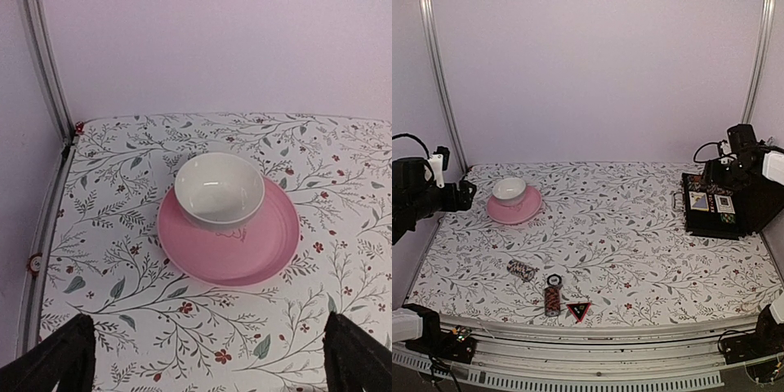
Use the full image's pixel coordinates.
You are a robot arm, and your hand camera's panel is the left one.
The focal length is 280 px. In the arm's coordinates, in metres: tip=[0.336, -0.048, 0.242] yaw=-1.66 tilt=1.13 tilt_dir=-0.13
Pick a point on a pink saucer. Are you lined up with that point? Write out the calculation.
Pink saucer: at (277, 237)
Spot straight below the gripper: (196, 366)
Offset right in the image ≈ 0.112 m
Offset up in the image ≈ 0.175 m
Image right, in the arm's axes = (cos(yaw), sin(yaw)) = (cos(-1.66), sin(-1.66)) = (-0.089, -0.996)
Image up, in the arm's axes = (-sin(yaw), cos(yaw)) = (0.996, -0.089)
Move = offset right * image right + offset up * image up = 0.112 * (-0.089, -0.996) + 0.175 * (0.996, -0.089) = (0.164, -0.127) m
Target = tip + move = (0.336, -0.048) + (0.164, -0.127) = (0.500, -0.175) m
Length of the move = sqrt(0.164^2 + (-0.127)^2) = 0.207 m
Lined up (within 0.02 m)? 0.207 >= 0.02, so no
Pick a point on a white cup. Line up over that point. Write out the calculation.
White cup: at (219, 186)
Spot straight below the gripper: (196, 366)
Offset right in the image ≈ 0.028 m
Offset up in the image ≈ 0.240 m
Image right, in the arm's axes = (cos(yaw), sin(yaw)) = (cos(-1.66), sin(-1.66)) = (-0.089, -0.996)
Image up, in the arm's axes = (-sin(yaw), cos(yaw)) = (0.996, -0.089)
Move = offset right * image right + offset up * image up = 0.028 * (-0.089, -0.996) + 0.240 * (0.996, -0.089) = (0.237, -0.049) m
Target = tip + move = (0.336, -0.048) + (0.237, -0.049) = (0.573, -0.097) m
Length of the move = sqrt(0.237^2 + (-0.049)^2) = 0.242 m
Lined up before moving (within 0.02 m)? 0.242 >= 0.02, so no
